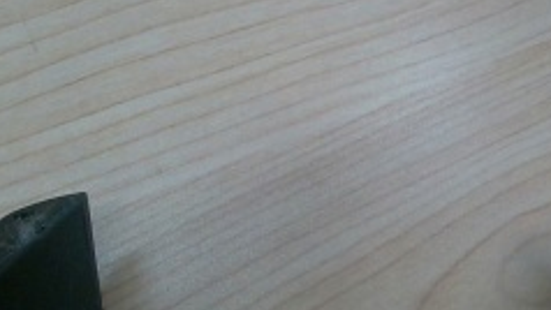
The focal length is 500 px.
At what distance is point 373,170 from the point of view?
0.11m

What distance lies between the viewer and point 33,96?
0.12 metres

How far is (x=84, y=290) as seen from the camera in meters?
0.08

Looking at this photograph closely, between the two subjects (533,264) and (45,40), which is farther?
(45,40)

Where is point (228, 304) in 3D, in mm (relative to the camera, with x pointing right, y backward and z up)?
(-9, -94, -29)

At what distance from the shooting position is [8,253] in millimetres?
67

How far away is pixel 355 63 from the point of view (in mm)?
122

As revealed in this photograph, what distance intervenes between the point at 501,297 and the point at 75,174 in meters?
0.09

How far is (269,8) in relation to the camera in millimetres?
132

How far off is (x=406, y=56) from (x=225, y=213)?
58 mm

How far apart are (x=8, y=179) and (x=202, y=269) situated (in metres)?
0.05

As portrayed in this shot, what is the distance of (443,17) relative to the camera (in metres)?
0.13

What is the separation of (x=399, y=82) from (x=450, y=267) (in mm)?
46

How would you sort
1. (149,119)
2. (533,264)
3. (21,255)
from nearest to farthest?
(21,255), (533,264), (149,119)

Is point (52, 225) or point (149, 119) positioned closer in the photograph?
point (52, 225)

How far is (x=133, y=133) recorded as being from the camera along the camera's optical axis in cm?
11.4

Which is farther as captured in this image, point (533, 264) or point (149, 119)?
point (149, 119)

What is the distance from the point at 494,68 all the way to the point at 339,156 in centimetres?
4.5

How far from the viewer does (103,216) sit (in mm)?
104

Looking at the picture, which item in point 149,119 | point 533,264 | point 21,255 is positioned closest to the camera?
point 21,255

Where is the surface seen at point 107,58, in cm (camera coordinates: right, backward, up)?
(-4.0, -12.5, 2.3)

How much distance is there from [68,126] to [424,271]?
0.08 m

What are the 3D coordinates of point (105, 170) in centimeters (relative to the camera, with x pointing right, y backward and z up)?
(-3.6, -11.0, -0.3)
